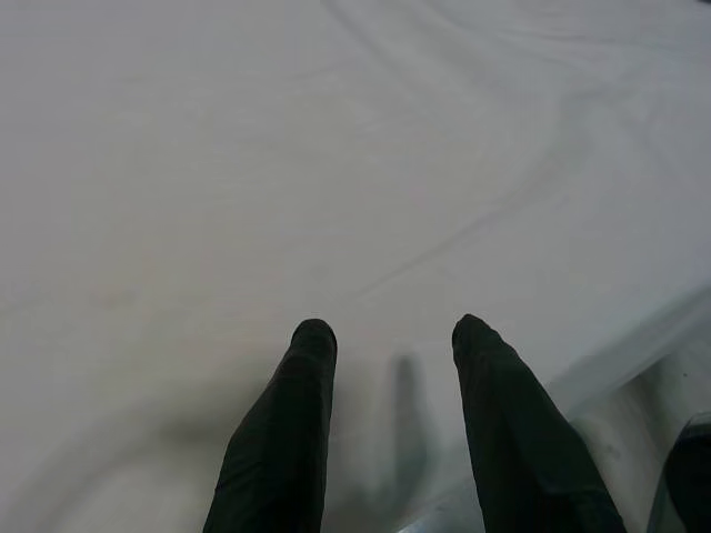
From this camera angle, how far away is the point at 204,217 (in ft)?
0.635

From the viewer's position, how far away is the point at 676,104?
24.5 cm

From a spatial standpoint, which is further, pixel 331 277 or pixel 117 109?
pixel 117 109

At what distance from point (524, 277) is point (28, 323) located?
0.200 metres

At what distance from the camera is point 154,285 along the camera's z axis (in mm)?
179

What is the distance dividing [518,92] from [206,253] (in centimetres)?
18.1

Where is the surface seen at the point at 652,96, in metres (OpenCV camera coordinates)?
(0.162, -0.095, 0.246)

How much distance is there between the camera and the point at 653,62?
25.6 centimetres

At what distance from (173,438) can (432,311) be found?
10.8cm

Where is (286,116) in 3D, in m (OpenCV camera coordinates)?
(-0.036, -0.075, 0.221)

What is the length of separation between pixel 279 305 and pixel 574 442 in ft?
0.436

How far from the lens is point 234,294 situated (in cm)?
18.0

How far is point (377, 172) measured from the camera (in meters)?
0.211

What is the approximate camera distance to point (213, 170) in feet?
0.670

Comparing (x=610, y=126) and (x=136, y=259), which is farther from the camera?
(x=610, y=126)

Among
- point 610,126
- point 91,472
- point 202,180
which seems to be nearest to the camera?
point 91,472

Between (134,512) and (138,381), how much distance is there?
4.3cm

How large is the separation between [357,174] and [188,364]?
11.0cm

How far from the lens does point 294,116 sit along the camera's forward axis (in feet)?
0.726

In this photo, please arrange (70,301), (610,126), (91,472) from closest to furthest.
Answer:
(91,472) → (70,301) → (610,126)

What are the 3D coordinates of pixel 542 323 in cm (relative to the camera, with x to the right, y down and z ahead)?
(7.7, 2.3, 18.9)

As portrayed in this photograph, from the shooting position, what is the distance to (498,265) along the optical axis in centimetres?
19.7
